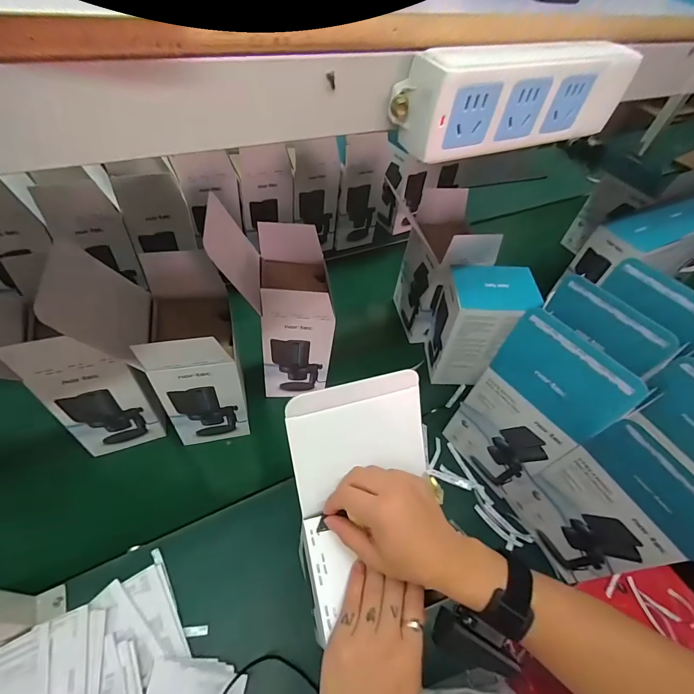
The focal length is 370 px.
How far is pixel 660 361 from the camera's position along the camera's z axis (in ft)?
1.46

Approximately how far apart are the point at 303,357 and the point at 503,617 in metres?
0.45

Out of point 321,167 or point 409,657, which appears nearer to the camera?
point 409,657

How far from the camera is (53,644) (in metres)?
0.46

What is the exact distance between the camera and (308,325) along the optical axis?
582mm

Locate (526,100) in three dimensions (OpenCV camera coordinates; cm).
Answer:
(11.0, -15.1, 22.9)

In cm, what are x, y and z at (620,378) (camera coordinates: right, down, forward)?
(28.3, 3.3, 38.6)

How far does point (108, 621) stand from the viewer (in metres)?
0.48

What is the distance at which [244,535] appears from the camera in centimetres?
52.9

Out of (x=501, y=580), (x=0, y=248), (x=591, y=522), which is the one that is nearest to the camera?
(x=501, y=580)

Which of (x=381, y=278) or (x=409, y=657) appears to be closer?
(x=409, y=657)

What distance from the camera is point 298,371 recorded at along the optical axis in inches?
26.97

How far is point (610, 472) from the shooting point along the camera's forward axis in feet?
1.47

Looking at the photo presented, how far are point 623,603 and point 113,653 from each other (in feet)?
3.24

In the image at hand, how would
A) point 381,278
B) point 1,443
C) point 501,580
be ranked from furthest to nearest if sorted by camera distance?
point 381,278 → point 1,443 → point 501,580

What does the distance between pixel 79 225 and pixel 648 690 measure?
0.91 metres

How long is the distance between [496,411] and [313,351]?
308 millimetres

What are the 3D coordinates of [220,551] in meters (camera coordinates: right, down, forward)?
(-0.181, 0.292, 0.533)

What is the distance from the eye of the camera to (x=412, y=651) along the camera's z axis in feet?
1.05

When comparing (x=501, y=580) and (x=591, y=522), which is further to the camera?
(x=591, y=522)

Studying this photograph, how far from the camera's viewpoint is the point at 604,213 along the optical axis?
100.2 centimetres

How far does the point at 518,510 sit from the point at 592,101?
0.60 m

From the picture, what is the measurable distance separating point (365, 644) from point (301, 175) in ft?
2.69
